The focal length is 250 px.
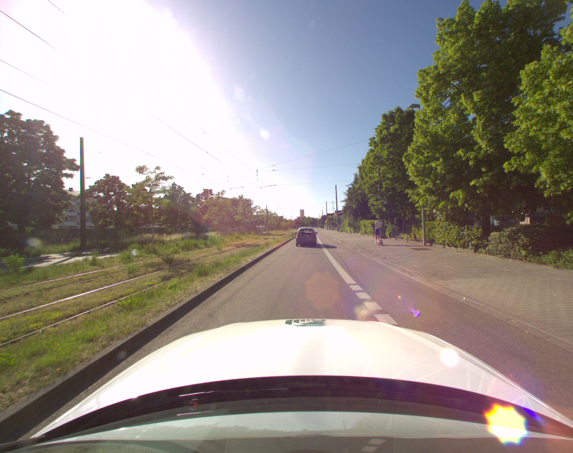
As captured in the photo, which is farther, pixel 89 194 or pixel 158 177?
pixel 89 194

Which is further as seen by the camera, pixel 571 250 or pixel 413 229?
pixel 413 229

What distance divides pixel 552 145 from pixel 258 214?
48.4 m

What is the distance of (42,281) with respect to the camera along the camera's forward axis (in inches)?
370

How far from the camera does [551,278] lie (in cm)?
558

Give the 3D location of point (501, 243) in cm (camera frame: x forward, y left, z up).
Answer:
(888, -817, -65)

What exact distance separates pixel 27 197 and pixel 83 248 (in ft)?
24.7

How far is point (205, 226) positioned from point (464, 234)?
58.9 metres

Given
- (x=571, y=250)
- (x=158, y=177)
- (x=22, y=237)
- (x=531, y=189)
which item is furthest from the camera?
(x=22, y=237)

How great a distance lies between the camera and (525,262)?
769 centimetres

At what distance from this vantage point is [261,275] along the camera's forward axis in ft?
26.0

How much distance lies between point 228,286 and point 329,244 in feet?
48.6

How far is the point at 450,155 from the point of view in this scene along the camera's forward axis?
9.61m

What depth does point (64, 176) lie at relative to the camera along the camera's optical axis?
25.3 metres

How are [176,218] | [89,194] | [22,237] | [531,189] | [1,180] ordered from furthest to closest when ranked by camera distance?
[176,218], [89,194], [22,237], [1,180], [531,189]

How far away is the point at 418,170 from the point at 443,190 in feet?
4.79

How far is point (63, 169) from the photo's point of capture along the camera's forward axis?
2436 centimetres

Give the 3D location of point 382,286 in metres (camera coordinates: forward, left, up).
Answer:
(6.02, -2.40, -1.46)

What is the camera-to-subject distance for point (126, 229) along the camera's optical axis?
116 ft

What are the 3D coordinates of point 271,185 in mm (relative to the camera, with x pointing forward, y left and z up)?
(25056, 1424, 4072)

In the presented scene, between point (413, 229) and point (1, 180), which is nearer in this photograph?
point (413, 229)

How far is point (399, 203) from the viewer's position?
788 inches

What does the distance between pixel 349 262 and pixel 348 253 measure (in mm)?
3410
